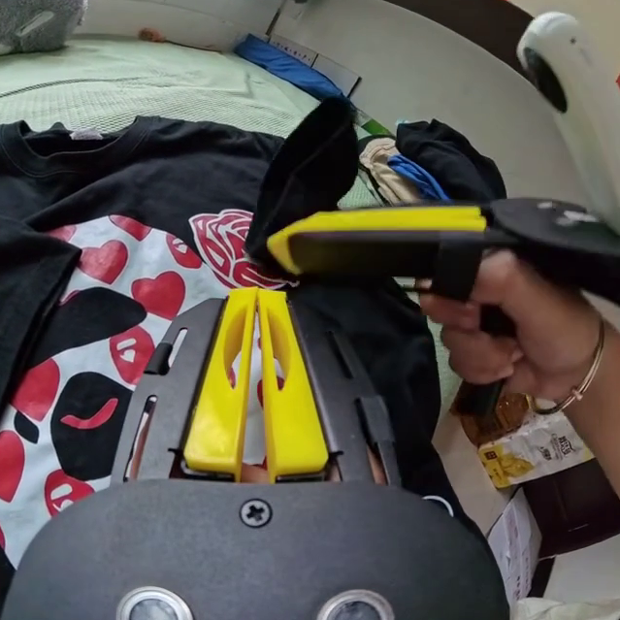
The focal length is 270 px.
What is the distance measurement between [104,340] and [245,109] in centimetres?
60.4

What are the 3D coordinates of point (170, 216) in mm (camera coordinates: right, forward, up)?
(-136, 236, 94)

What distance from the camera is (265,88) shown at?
77.3 centimetres

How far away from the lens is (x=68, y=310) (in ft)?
0.474

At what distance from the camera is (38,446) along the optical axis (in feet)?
0.306

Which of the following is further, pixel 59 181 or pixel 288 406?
pixel 59 181

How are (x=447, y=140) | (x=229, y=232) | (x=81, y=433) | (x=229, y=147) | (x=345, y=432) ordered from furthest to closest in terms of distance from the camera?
1. (x=447, y=140)
2. (x=229, y=147)
3. (x=229, y=232)
4. (x=81, y=433)
5. (x=345, y=432)

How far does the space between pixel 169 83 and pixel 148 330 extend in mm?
685

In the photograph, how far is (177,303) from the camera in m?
0.202

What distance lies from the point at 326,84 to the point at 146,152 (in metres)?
1.244

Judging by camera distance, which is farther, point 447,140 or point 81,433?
point 447,140

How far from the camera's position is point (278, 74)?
109.6cm

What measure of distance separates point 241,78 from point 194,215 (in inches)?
35.98

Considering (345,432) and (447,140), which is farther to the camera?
(447,140)

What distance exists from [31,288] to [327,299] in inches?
10.04

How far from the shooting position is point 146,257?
20.3cm

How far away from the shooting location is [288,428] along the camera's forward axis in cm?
7.2

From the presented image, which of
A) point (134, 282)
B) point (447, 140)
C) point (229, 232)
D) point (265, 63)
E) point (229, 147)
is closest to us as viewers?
point (134, 282)

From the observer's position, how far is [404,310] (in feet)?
1.000

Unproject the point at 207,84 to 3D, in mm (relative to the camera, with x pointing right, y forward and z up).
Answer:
(-258, 563, 629)

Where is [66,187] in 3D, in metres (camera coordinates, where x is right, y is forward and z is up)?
(-0.228, 0.175, 0.120)

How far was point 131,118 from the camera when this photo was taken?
29.4 cm

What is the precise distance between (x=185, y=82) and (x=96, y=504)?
84.8 centimetres
